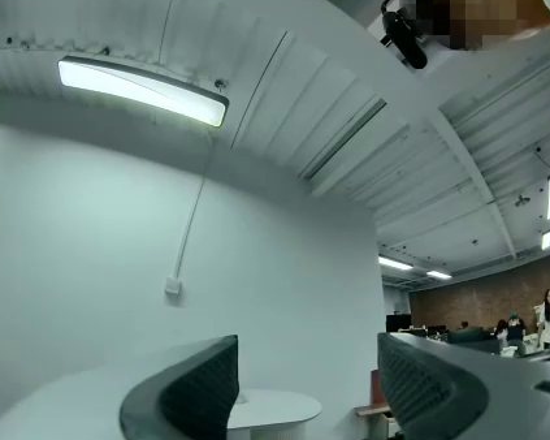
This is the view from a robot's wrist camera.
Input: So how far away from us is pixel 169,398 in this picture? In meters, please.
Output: 0.045 meters
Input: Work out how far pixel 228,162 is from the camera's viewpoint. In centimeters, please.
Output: 179.4 centimeters
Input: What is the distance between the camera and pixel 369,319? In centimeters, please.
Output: 168.4 centimeters
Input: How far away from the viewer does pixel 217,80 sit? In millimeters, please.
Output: 1320 millimeters
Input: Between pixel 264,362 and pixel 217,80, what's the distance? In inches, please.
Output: 80.7 inches
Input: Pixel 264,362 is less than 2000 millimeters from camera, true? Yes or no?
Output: Yes
